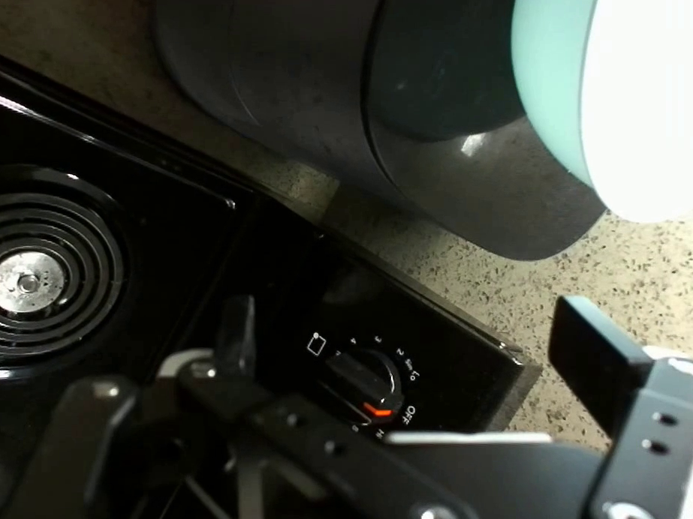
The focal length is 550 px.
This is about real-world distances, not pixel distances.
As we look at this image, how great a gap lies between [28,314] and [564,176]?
40.9 centimetres

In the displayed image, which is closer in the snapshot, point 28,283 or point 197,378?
point 197,378

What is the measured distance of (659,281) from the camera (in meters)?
0.422

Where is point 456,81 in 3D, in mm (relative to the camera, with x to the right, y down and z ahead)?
(54, -89, 280)

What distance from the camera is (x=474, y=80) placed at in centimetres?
28.6

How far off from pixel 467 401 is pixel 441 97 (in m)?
0.188

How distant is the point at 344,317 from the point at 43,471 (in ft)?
1.047

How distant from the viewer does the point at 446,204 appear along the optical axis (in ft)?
1.021

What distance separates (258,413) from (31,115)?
0.369 meters

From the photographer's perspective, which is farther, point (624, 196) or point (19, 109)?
point (19, 109)

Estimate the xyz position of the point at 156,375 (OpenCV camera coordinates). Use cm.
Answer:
(-18.5, 11.3, 52.1)

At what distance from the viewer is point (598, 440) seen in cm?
42.2

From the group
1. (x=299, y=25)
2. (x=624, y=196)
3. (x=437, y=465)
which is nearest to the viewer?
(x=437, y=465)

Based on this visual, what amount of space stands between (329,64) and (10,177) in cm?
25.9

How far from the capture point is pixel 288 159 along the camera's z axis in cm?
58.8

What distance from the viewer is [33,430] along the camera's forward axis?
1.564 ft

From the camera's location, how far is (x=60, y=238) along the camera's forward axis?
413 millimetres

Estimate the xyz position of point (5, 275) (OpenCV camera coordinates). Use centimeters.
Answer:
(-25.9, 1.2, 40.0)

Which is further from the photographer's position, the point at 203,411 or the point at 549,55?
the point at 549,55

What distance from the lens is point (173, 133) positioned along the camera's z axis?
49.8 centimetres

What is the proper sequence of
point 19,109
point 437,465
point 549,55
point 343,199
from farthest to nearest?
point 343,199, point 19,109, point 549,55, point 437,465

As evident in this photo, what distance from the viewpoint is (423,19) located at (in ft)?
0.834

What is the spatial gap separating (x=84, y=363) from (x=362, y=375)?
0.266 meters
